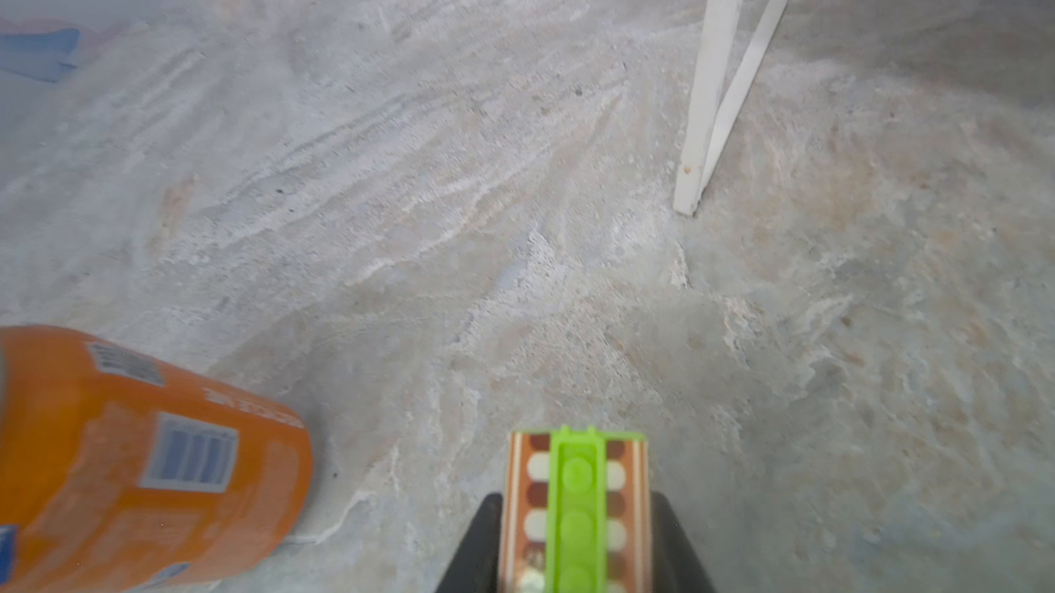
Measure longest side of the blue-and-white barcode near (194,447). Around 26mm.
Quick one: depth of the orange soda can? Around 121mm.
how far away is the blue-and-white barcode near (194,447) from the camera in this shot Around 135mm.
